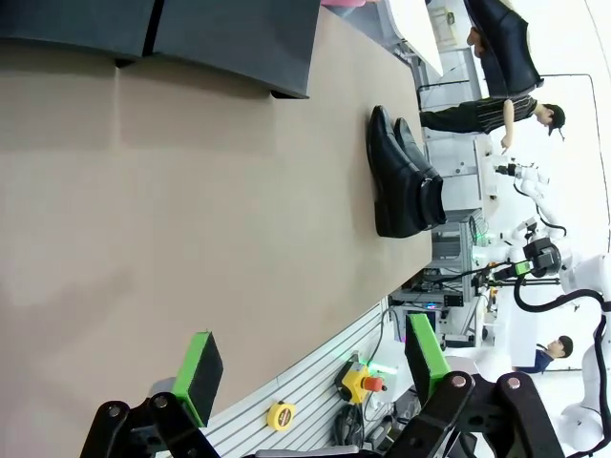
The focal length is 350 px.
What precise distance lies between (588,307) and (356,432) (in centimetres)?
312.8

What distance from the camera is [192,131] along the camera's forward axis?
13.44 inches

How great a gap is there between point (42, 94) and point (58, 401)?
255mm

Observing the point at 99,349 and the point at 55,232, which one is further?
the point at 99,349

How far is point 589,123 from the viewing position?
252.2 centimetres

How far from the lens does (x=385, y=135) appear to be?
653 mm

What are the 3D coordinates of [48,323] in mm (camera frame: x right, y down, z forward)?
(-207, 71, 218)

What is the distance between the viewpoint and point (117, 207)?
10.86 inches

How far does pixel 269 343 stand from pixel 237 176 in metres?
0.214

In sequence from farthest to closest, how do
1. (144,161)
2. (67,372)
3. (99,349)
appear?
(144,161)
(99,349)
(67,372)

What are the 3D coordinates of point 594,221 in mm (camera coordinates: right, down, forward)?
(2811, -131, 2556)

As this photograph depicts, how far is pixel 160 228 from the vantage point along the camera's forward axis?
313 millimetres

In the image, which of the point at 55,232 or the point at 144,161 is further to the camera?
the point at 144,161

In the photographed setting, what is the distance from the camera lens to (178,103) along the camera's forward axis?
32.5 cm

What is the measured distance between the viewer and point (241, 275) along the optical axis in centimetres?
39.7

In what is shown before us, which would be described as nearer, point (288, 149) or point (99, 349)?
point (99, 349)

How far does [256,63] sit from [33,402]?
0.378 m

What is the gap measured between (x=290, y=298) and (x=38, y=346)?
32.5cm

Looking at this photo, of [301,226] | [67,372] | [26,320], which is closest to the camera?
[26,320]

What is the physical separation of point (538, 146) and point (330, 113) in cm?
333.8

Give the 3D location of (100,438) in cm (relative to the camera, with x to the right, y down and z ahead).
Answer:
(-6.4, 6.3, 8.1)

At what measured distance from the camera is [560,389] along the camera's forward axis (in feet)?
8.054

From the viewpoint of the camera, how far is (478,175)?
6.775ft
